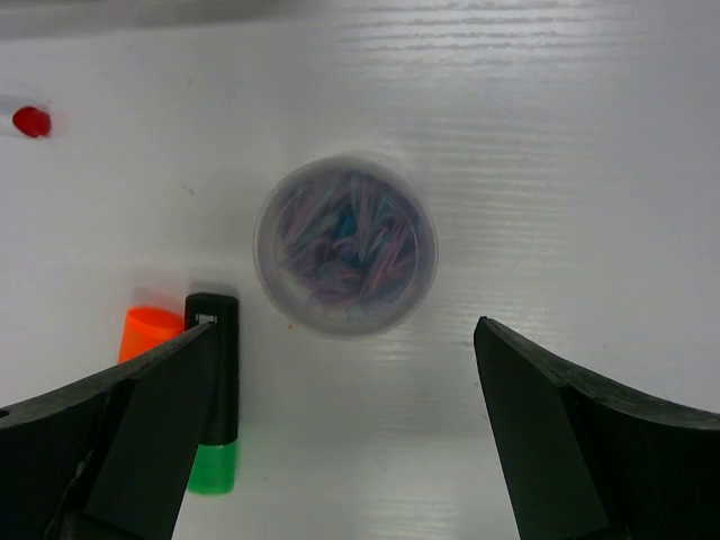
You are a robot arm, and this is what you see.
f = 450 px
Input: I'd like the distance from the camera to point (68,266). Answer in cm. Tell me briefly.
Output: 21 centimeters from the camera.
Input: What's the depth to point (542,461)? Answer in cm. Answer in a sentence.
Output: The depth is 9 centimeters.
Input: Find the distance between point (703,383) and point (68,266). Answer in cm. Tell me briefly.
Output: approx 30 centimeters
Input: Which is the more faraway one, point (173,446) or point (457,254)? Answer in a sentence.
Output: The more distant is point (457,254).
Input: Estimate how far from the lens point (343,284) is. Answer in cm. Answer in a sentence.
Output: It's roughly 20 centimeters from the lens.
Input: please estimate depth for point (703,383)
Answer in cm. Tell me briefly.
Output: 21 centimeters, roughly.
